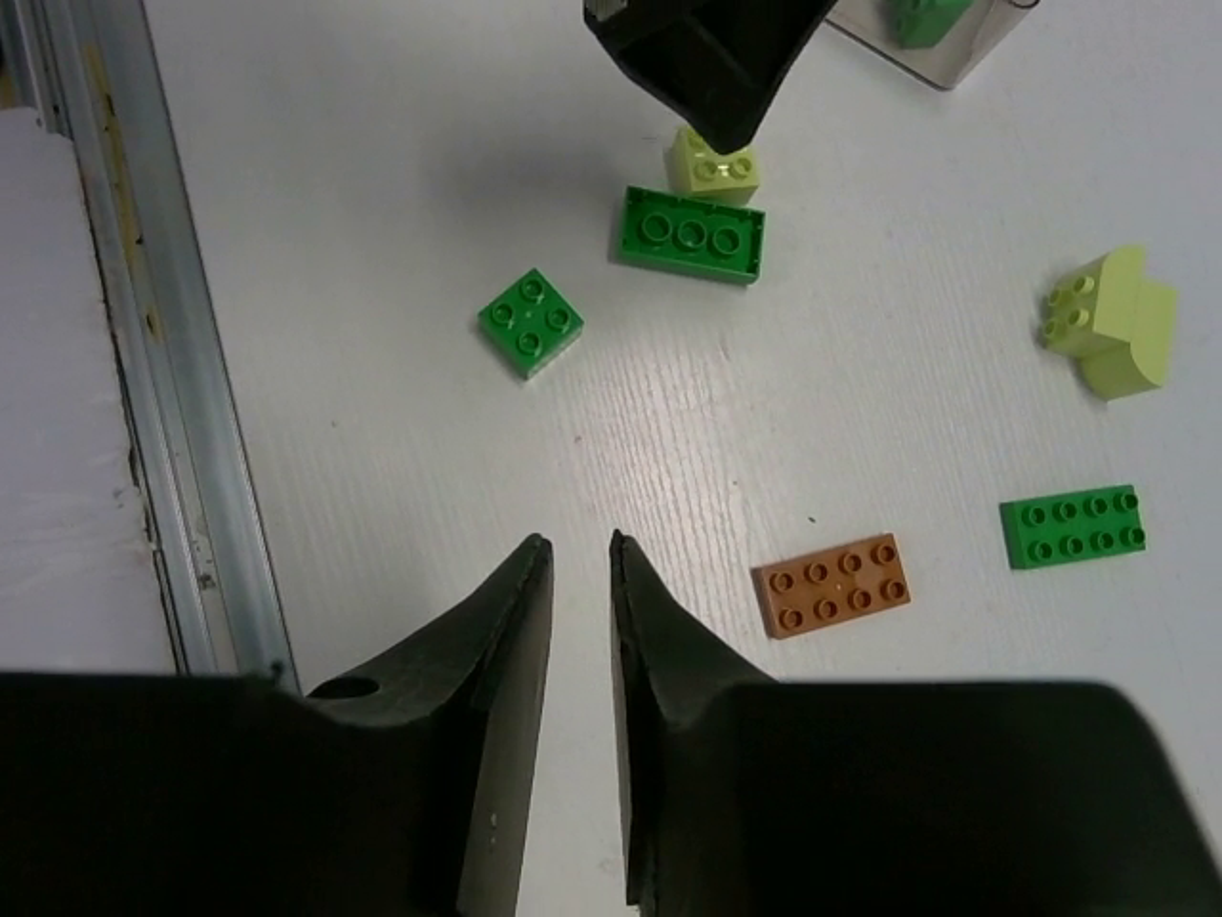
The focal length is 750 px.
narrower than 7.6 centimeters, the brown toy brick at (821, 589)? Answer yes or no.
yes
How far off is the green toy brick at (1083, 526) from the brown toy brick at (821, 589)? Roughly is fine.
13 centimeters
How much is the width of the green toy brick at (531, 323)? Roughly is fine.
3 centimeters
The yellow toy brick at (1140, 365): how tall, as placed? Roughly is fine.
3 centimeters
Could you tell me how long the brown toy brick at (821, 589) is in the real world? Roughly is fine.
7 centimeters
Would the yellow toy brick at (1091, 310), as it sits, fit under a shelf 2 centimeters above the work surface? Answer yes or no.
no
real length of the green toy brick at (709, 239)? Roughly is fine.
6 centimeters
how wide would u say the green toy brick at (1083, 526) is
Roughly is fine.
3 centimeters
